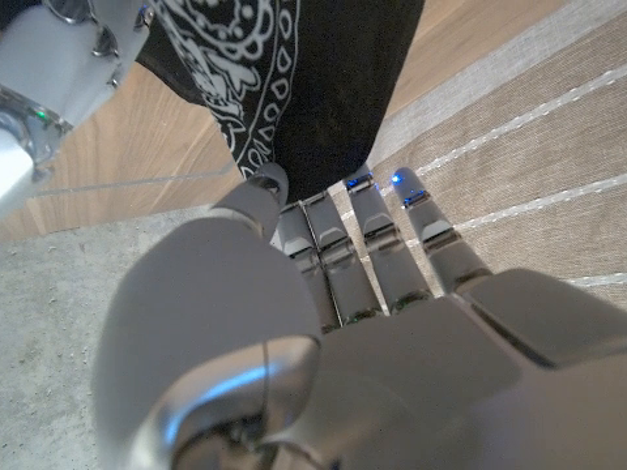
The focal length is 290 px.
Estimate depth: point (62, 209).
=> roughly 0.450 metres
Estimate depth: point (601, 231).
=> roughly 0.366 metres
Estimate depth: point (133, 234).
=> roughly 0.646 metres
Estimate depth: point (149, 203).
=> roughly 0.573 metres
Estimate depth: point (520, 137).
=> roughly 0.417 metres
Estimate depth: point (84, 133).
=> roughly 0.280 metres
